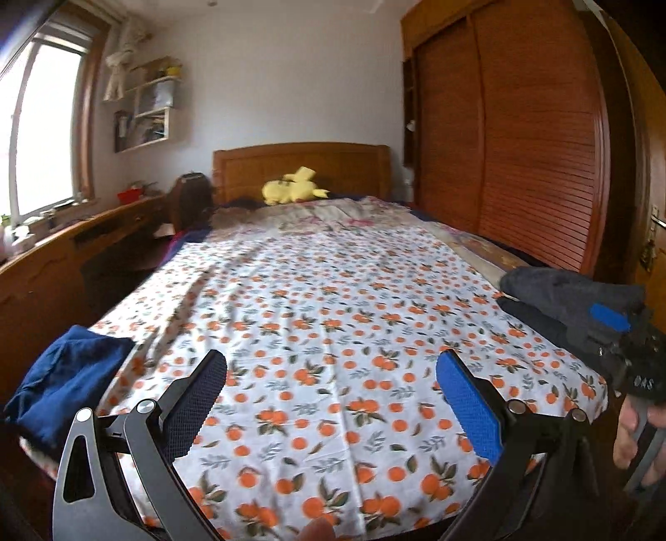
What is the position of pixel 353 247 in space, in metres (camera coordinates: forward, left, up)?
(1.073, -0.088, 0.136)

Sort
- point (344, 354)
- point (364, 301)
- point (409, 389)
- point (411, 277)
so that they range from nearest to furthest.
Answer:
1. point (409, 389)
2. point (344, 354)
3. point (364, 301)
4. point (411, 277)

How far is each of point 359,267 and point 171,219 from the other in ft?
3.575

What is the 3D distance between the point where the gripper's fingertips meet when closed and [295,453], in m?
0.247

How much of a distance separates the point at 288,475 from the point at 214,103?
242.3 centimetres

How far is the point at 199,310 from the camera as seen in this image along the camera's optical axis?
0.607 m

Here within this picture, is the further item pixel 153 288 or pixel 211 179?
pixel 211 179

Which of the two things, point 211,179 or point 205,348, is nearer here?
point 205,348

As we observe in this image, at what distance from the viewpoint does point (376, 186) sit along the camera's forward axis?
207.1 cm

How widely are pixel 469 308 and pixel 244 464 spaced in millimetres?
619

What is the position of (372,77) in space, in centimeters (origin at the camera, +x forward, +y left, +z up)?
(175.2, -36.5, 182.3)

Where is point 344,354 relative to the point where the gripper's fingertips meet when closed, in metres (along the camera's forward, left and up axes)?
(0.345, -0.023, -0.107)

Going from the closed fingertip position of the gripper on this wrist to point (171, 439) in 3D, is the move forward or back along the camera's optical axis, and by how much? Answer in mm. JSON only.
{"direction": "back", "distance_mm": 72}

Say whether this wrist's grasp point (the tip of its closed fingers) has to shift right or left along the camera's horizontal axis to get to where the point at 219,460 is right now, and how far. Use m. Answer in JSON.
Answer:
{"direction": "left", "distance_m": 0.146}

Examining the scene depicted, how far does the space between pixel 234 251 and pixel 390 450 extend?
97.1 cm

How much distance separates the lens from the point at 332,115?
6.145ft

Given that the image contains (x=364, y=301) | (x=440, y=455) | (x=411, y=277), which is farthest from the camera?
(x=411, y=277)

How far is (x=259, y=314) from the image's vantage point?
2.009 ft

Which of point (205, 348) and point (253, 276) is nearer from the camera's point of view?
point (205, 348)

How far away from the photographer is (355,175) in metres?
2.019

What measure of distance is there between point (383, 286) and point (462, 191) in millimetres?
985

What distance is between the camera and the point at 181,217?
124.9 cm

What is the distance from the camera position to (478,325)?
1.766 feet

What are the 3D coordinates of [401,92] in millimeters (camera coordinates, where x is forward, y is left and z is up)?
(1844, -641, 1740)

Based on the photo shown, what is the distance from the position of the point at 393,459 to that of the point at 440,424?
0.090 metres

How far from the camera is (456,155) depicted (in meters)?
1.278

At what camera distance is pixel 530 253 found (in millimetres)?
852
